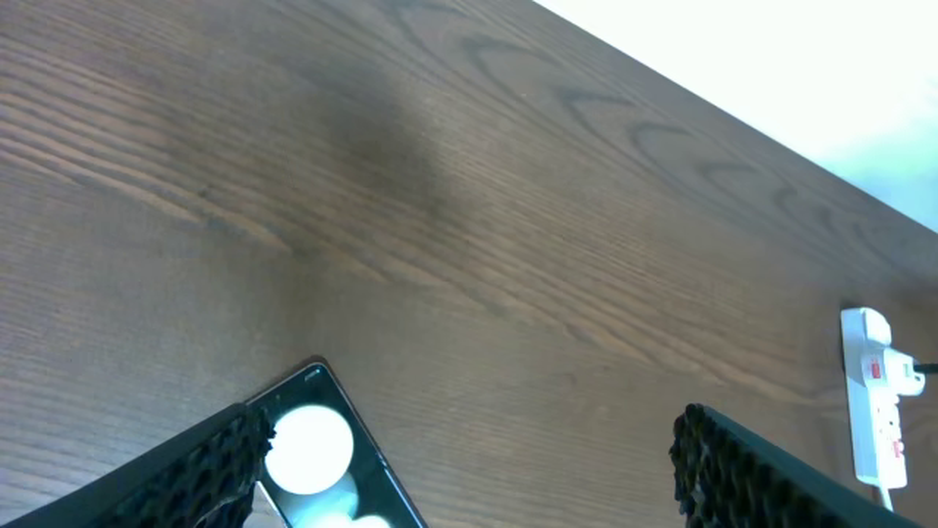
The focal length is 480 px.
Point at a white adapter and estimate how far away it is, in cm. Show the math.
Pixel: (881, 373)
Edge pixels: (878, 313), (895, 487)
Apparent size = √((895 − 878)² + (487 − 313)²) = 175 px
True size ≈ 20.0 cm
Depth = focal length × true size / apparent size = 480 × 20.0 / 175 = 54.9 cm
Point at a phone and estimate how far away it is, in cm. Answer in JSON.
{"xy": [367, 497], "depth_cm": 32.4}
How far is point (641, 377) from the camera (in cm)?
45.2
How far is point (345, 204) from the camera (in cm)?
37.4
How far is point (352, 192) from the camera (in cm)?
37.9
